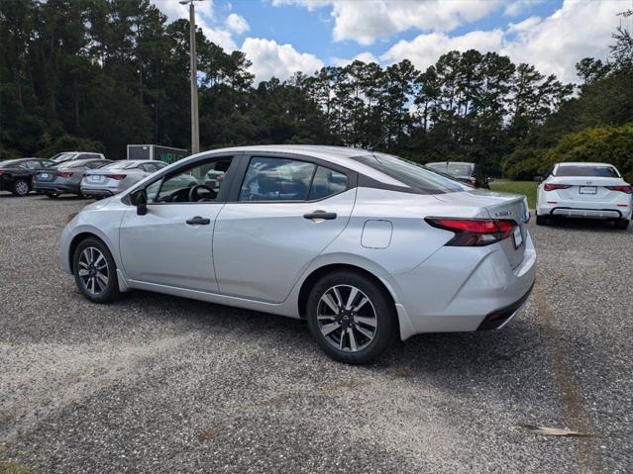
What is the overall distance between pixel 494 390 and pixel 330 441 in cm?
123

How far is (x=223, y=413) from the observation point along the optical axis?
113 inches

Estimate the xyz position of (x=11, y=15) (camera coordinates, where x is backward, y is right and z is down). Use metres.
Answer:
(-45.12, -28.24, -20.53)

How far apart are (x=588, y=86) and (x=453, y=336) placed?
224 feet

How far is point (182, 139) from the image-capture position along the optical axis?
7131 cm

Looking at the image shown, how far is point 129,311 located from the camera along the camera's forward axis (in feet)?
15.3

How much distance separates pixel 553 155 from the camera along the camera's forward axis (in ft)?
96.5

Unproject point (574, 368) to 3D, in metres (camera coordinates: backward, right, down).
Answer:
(-3.50, 1.85, 0.95)

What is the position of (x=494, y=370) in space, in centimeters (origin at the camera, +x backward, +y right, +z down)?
(-346, 127, 95)

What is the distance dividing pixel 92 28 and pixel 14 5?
12145 mm

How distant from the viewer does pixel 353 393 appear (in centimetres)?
311

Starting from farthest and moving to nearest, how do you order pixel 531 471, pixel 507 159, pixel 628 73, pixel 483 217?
pixel 507 159
pixel 628 73
pixel 483 217
pixel 531 471

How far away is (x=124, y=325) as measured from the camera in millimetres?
4293

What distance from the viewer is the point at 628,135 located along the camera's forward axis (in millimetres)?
20797

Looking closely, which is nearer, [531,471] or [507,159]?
[531,471]

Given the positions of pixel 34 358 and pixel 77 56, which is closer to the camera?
pixel 34 358

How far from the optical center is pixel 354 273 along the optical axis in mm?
3373

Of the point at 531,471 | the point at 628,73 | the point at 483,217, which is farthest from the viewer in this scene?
the point at 628,73

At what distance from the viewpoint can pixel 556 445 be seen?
256 centimetres

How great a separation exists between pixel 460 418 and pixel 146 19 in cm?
7164

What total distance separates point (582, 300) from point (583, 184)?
18.3ft

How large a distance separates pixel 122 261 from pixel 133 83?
65753 millimetres

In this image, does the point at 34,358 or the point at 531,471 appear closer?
the point at 531,471
